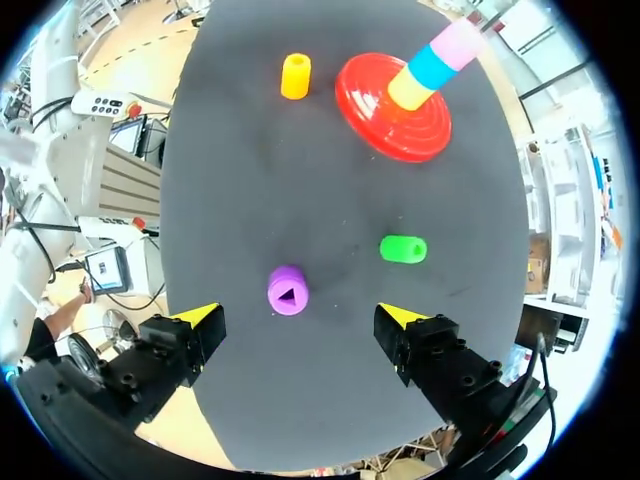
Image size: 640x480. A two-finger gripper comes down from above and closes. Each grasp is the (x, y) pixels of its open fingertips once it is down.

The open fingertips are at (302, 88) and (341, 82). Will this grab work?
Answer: No

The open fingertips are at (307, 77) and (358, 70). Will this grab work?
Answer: No

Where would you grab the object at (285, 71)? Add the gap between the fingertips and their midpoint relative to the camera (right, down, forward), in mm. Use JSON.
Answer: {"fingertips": [[273, 78], [317, 81]], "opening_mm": 50, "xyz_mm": [-13, -173, 191]}

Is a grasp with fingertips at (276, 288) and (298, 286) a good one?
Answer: No

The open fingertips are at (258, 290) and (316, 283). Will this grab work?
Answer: Yes

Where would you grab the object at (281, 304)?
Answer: [[258, 289], [316, 283]]

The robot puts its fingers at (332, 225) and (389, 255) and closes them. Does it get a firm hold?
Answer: No

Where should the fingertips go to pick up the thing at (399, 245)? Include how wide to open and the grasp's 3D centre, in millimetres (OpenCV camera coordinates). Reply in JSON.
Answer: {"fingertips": [[396, 271], [401, 226]], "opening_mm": 47, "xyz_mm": [94, 15, 202]}

